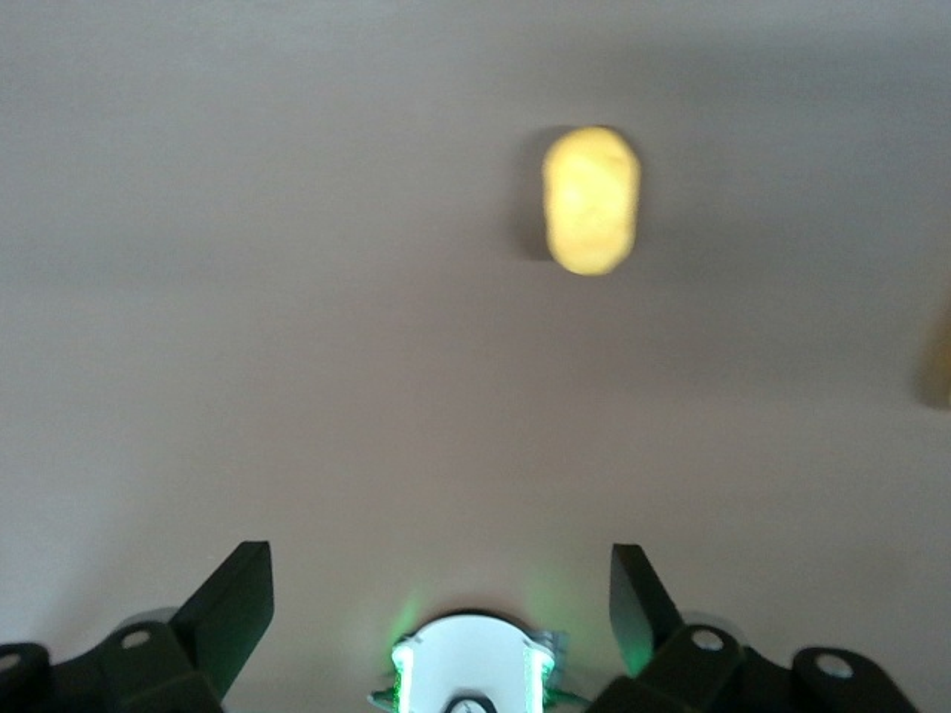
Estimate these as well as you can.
claw alignment to the pale yellow potato at x=592, y=170 (mm; count right and down as positive): (+74, -158)
remaining stroke from the fingertips to the pale yellow potato at x=592, y=170 (mm): 180
